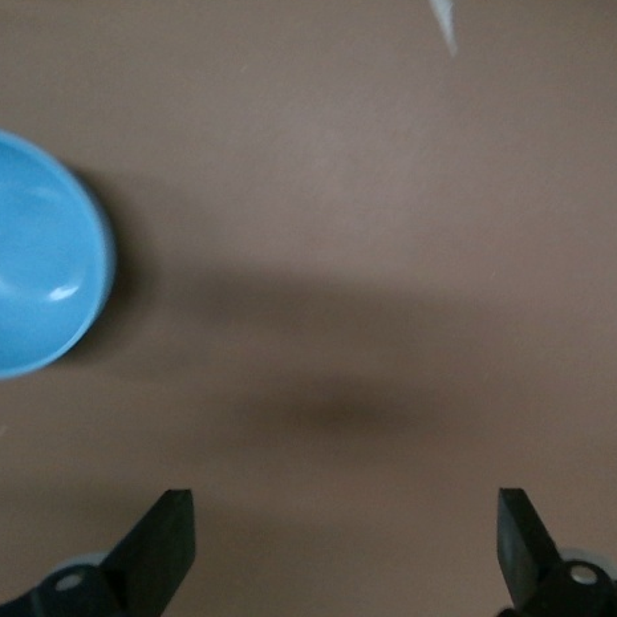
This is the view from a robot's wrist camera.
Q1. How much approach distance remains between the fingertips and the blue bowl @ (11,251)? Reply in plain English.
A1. The gripper's remaining advance to be level with the blue bowl @ (11,251) is 0.159 metres.

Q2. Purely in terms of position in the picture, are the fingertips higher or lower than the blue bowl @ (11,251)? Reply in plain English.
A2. The fingertips are lower in the picture.

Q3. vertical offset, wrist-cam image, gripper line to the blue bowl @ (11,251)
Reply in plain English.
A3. The gripper-frame vertical offset from the gripper line to the blue bowl @ (11,251) comes out to 0.081 metres up.

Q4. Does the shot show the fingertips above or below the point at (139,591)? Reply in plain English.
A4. In the shot, the fingertips are above the point at (139,591).

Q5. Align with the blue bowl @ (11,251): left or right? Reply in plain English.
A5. Horizontally, the blue bowl @ (11,251) is offset from the gripper to the left.

